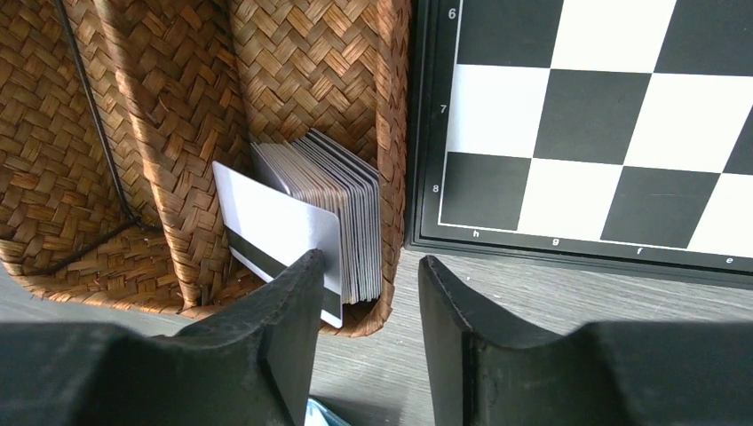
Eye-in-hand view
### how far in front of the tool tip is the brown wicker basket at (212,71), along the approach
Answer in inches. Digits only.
4.1

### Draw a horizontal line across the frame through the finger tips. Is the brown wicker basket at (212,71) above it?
Yes.

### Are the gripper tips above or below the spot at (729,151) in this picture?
Below.

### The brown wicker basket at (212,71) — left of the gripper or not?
Yes.

